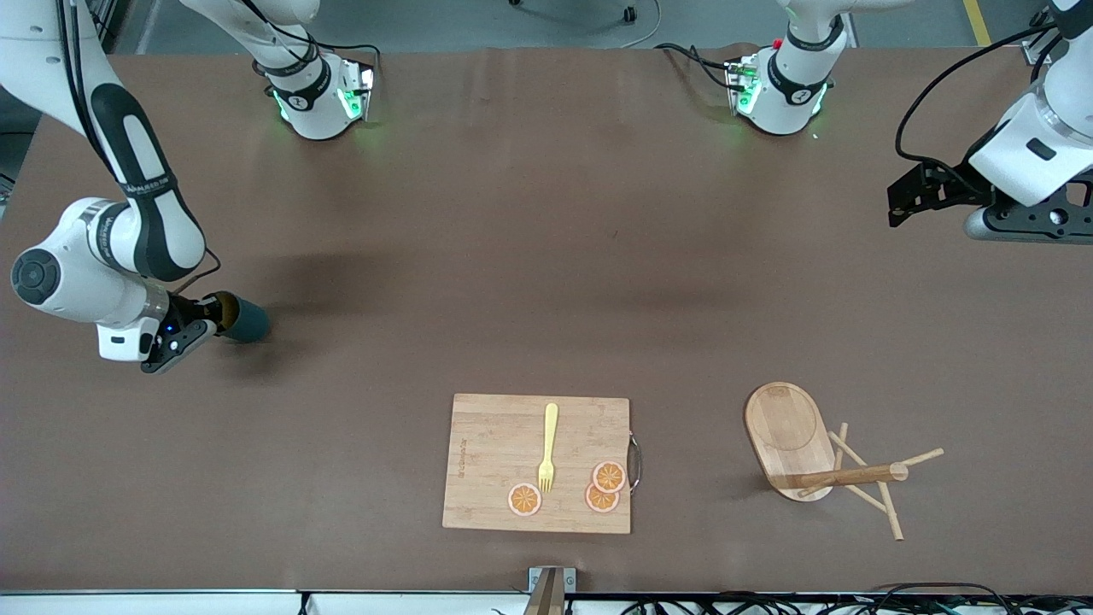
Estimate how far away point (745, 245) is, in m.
1.177
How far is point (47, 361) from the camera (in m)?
1.107
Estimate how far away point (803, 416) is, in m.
1.043
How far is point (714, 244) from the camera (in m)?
1.181
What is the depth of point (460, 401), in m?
1.060
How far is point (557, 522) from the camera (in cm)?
98.0
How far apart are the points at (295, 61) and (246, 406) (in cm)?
67.8
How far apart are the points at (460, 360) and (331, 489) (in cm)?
32.7
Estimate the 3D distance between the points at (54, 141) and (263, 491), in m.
0.980
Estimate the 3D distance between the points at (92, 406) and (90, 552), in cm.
26.6
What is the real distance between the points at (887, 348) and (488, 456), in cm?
79.7
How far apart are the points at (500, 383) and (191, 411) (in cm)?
59.3
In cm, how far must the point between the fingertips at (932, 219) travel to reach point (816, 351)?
47.6
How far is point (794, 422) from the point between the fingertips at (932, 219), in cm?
48.8
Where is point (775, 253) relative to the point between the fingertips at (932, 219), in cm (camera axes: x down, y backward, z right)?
-0.9, -50.6, 2.0
